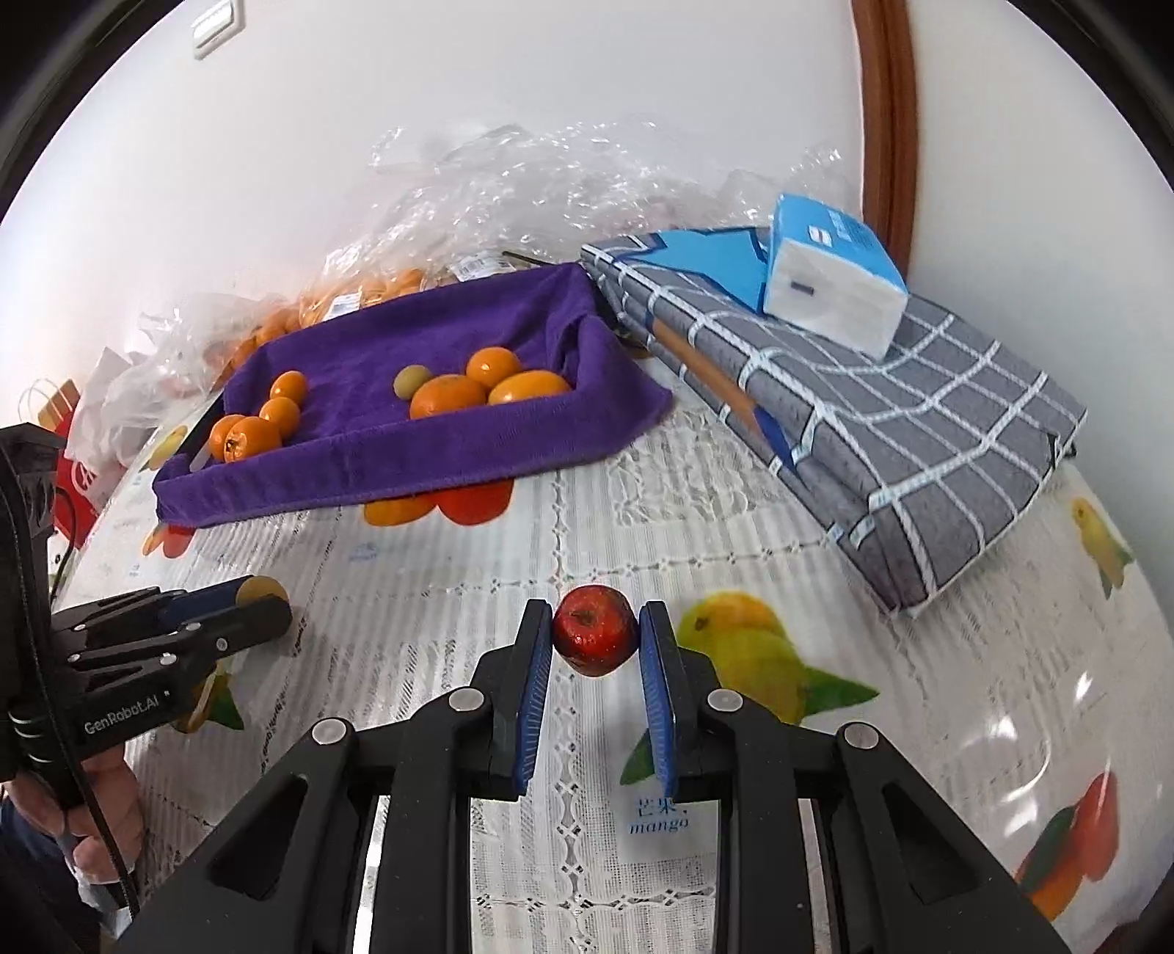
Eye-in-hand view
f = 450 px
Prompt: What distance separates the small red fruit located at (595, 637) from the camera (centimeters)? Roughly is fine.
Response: roughly 11 centimeters

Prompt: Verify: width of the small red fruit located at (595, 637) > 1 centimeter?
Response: yes

